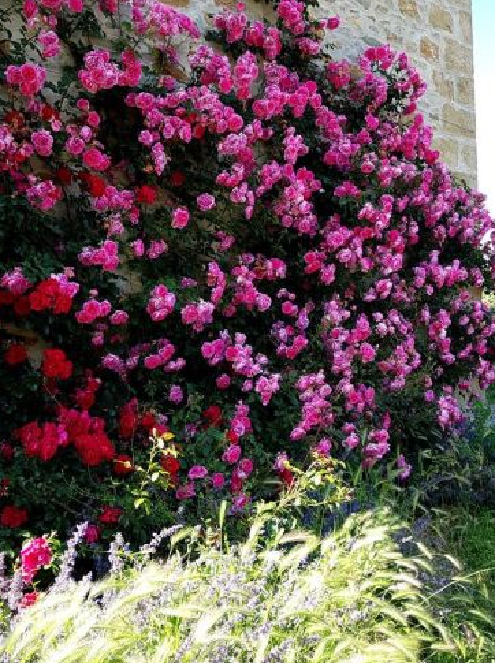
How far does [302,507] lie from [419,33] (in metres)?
4.21

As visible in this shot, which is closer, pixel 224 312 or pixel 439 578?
pixel 439 578

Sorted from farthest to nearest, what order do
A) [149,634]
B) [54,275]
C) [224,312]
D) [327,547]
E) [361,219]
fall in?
[361,219] > [224,312] > [54,275] > [327,547] > [149,634]

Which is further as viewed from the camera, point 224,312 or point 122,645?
point 224,312

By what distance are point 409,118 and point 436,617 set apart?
4.01 meters

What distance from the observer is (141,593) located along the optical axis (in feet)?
5.32

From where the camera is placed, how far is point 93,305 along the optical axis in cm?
328

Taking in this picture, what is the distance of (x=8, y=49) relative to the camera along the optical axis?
3471 millimetres

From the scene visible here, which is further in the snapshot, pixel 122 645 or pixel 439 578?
pixel 439 578

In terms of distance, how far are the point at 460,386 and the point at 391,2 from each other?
3.01 m

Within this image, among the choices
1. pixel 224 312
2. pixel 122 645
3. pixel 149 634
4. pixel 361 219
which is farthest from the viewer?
pixel 361 219

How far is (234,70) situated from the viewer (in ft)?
13.7

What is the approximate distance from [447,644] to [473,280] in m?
3.72

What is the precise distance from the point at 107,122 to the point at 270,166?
36.7 inches

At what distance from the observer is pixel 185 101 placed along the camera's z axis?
3.88 metres

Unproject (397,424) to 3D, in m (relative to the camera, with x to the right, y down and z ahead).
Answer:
(0.94, 0.58, 4.71)

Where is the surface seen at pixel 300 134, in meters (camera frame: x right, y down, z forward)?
(0.33, -1.22, 4.63)

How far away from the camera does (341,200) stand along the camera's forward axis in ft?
14.9

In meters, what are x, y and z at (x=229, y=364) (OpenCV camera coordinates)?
(-0.10, 0.17, 3.93)

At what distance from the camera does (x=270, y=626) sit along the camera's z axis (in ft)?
6.34

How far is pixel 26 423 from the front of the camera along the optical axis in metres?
3.19

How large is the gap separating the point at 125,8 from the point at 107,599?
313cm

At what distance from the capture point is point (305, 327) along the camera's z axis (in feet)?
13.8
